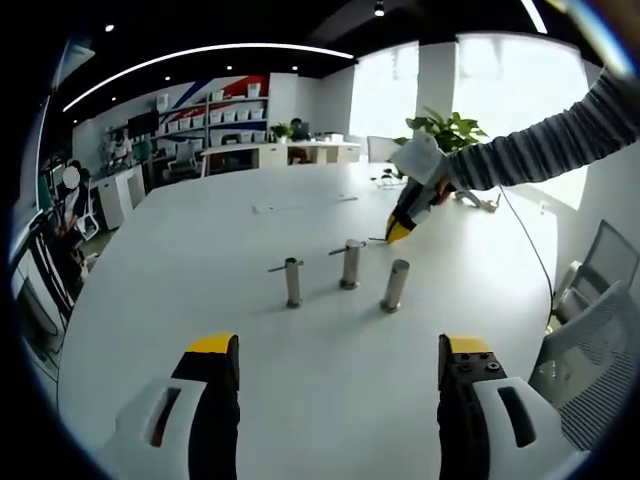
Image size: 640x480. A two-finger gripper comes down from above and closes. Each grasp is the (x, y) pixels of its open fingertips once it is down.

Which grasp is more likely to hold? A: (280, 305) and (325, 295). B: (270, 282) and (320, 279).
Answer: B

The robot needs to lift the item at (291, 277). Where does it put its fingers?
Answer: [[274, 286], [315, 277]]

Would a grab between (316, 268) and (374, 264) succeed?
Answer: Yes

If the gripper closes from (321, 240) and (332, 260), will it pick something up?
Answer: No

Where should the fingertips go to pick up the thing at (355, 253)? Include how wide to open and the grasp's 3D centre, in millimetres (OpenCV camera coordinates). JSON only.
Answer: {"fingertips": [[335, 255], [368, 271]], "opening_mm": 51, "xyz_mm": [22, 24, 269]}

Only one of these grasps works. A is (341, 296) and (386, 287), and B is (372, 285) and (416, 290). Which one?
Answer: B

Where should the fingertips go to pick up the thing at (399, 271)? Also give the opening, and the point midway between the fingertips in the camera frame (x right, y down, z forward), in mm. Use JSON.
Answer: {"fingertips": [[374, 290], [413, 282]], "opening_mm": 54, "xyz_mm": [71, 48, 233]}

